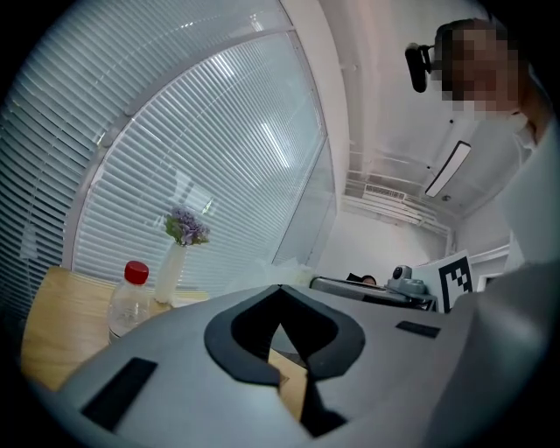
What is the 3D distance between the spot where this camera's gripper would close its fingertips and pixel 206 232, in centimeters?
36.0

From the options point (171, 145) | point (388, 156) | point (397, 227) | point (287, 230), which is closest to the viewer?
point (171, 145)

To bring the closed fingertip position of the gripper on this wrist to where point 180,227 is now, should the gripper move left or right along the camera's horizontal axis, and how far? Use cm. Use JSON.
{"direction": "left", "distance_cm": 27.7}

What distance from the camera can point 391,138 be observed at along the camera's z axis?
166.3 centimetres

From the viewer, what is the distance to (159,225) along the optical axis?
1.126ft

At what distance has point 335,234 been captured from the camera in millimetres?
2888

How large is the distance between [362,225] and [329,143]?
2222 millimetres

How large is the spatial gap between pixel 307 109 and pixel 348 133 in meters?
1.854

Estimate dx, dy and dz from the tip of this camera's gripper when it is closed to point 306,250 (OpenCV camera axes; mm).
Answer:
(350, 323, 1603)

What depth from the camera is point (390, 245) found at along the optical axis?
2.419 m

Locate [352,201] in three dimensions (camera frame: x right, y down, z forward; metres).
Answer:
(1.710, -0.490, 2.876)

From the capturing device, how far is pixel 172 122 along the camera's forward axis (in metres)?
0.277

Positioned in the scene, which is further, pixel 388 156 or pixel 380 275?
pixel 380 275

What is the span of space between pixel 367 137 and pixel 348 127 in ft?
1.345

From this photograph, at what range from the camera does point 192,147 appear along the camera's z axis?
361mm

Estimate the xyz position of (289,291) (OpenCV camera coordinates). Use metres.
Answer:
(0.007, 0.053, 0.094)

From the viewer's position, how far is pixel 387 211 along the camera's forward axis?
8.289ft

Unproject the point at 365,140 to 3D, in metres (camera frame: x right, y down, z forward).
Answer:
(1.624, -1.561, 2.015)

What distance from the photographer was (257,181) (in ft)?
2.182

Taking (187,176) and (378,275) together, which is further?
(378,275)

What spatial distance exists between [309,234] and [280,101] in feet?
4.442

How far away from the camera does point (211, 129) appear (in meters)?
0.388

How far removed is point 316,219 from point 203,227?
4.895 feet

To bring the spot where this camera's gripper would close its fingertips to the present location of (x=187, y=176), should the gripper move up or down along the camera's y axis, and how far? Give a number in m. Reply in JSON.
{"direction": "up", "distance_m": 0.210}

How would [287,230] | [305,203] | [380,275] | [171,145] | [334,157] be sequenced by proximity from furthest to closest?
[380,275], [334,157], [305,203], [287,230], [171,145]

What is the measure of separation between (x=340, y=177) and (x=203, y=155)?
2.431 metres
